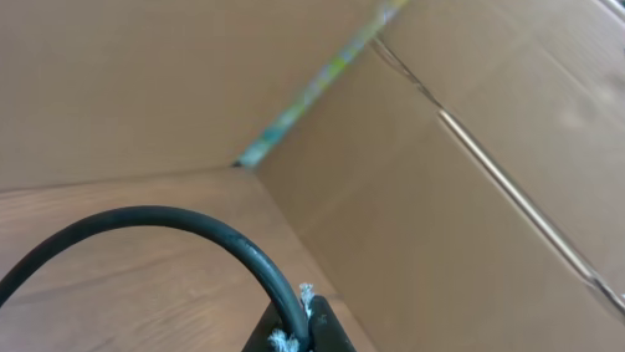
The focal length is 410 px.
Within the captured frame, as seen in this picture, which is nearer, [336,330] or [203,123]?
[336,330]

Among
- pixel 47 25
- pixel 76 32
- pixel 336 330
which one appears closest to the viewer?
pixel 336 330

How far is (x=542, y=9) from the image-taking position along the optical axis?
0.701 meters

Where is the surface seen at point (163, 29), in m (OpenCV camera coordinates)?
(-0.191, -0.188, 0.509)

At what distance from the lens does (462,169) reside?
0.788m

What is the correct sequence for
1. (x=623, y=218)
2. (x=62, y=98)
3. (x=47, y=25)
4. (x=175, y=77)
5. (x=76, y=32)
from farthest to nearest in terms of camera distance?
(x=623, y=218) → (x=175, y=77) → (x=62, y=98) → (x=76, y=32) → (x=47, y=25)

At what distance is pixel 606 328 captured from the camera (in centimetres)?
68.0

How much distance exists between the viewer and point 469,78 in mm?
773

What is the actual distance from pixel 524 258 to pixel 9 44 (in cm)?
82.4

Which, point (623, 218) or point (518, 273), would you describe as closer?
point (623, 218)

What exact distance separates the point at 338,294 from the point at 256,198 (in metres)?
0.296

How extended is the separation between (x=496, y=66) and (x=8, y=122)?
2.526ft

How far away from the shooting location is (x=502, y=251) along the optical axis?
29.86 inches

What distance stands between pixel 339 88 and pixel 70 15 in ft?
1.957

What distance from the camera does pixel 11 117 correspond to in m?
0.473

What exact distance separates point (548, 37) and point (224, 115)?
0.598m

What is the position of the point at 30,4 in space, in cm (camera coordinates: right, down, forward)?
(-27.3, -16.6, 37.9)

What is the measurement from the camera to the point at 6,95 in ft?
1.458

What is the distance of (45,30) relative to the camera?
411 mm

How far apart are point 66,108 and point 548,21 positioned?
774 millimetres

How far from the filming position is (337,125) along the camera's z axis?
0.928 m

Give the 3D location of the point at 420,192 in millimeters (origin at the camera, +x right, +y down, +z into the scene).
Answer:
(221, 33, 835)
